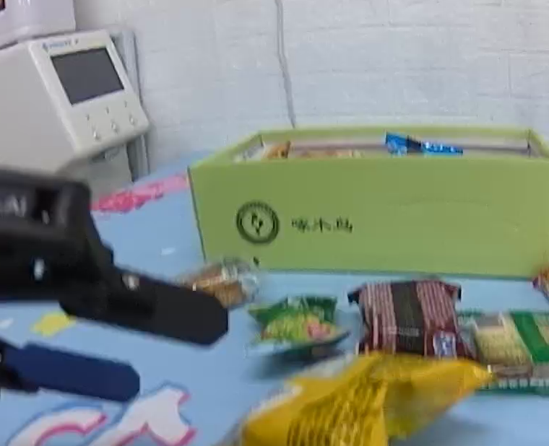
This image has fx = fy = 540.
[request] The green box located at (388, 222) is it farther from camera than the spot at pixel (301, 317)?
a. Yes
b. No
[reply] a. Yes
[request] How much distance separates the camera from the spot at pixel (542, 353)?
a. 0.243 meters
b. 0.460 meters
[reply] a. 0.243 meters
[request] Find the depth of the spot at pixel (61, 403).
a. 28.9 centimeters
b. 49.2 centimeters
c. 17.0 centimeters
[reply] a. 28.9 centimeters
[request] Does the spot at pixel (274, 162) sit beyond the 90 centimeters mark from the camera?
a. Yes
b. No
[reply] b. No
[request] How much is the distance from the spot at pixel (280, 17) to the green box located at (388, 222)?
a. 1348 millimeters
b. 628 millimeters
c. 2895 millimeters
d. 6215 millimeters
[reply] b. 628 millimeters
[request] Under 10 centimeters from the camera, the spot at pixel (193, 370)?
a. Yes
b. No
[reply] b. No
